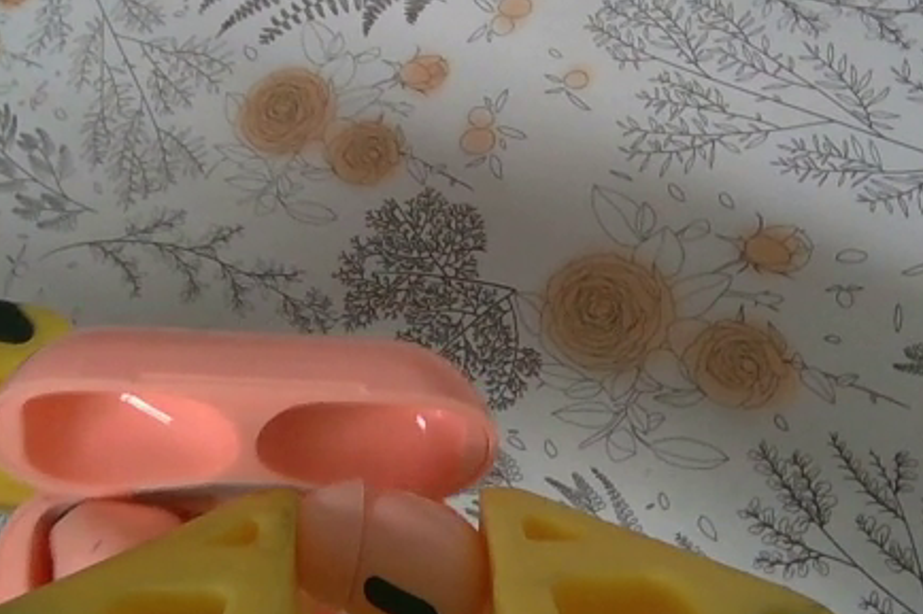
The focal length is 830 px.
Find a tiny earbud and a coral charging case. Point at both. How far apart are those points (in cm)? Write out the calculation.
Tiny earbud: at (396, 561), depth ≈ 8.1 cm
Coral charging case: at (183, 419), depth ≈ 9.7 cm
Offset across the image ≈ 2.7 cm
Depth offset = 9.7 − 8.1 = 1.6 cm
Total distance = √(offset across the image² + depth offset²) = √(2.7² + 1.6²) = 3.1 cm
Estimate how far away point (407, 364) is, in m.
0.10
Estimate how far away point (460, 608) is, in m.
0.08
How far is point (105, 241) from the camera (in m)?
0.33
